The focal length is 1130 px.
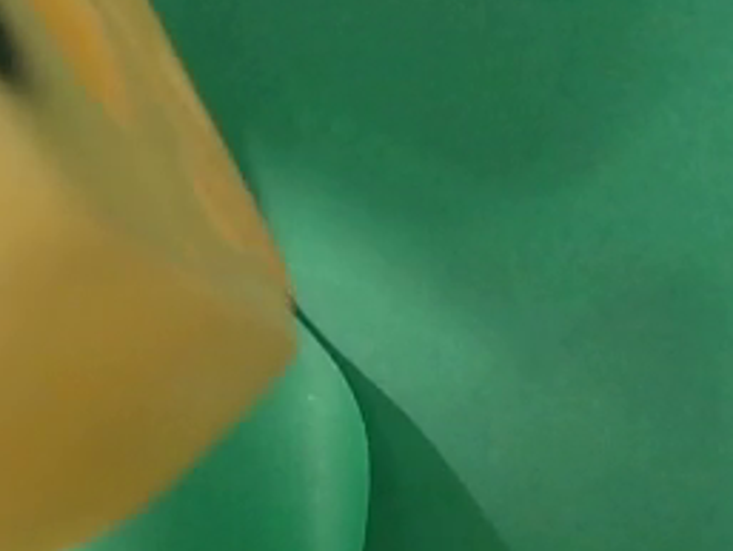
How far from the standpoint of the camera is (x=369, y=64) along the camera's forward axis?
8.8 cm

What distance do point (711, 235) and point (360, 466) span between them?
0.107 feet

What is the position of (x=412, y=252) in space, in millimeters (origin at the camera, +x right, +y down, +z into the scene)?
(4, -2, 88)

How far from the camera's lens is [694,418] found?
0.084m

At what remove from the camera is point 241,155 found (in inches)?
3.56

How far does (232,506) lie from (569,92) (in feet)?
0.140

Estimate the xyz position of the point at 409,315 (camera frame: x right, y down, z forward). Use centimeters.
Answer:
(0.3, 0.3, 8.9)

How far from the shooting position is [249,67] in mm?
90

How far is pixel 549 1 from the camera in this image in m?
0.084

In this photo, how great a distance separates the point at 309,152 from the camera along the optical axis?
0.293 ft

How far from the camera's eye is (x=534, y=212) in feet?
0.280

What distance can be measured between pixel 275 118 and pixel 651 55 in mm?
29

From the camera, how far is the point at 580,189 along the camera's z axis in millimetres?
84

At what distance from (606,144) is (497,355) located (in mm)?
18

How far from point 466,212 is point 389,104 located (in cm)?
1.0

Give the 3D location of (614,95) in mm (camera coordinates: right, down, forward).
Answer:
(18, -13, 83)

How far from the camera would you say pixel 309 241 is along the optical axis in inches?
3.54
